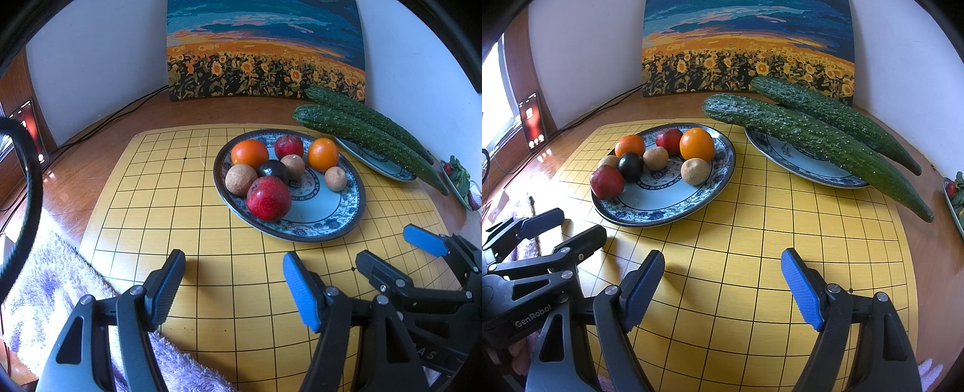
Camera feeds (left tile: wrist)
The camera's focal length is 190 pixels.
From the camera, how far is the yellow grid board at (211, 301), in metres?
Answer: About 0.106 metres
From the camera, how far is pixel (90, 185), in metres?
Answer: About 0.178 metres
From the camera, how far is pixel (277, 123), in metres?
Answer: About 0.257 metres
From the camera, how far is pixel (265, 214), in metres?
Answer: About 0.119 metres
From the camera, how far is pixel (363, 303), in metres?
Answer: About 0.063 metres
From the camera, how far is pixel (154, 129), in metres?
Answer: About 0.252 metres
